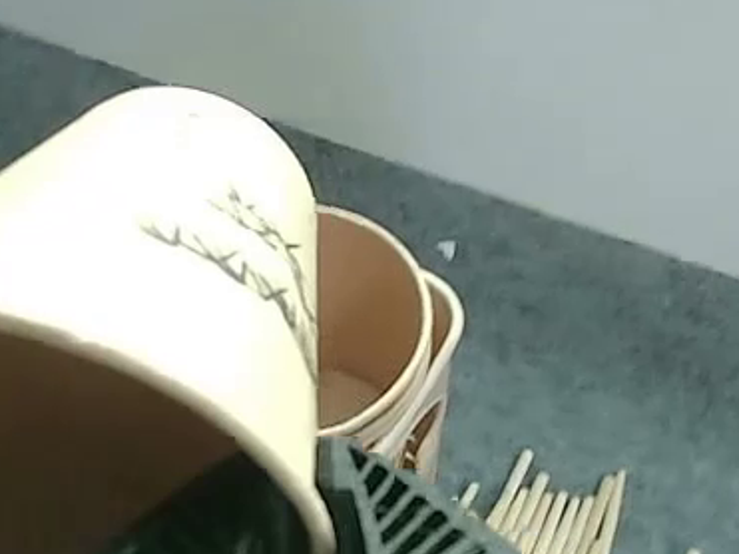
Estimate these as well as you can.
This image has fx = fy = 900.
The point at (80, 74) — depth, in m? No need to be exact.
0.59 m
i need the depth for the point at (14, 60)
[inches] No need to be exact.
23 in
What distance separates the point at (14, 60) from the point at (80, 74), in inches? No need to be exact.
2 in
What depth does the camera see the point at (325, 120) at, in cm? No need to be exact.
53 cm
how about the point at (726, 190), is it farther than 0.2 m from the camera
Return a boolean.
True
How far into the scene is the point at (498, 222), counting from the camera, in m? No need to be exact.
0.51 m
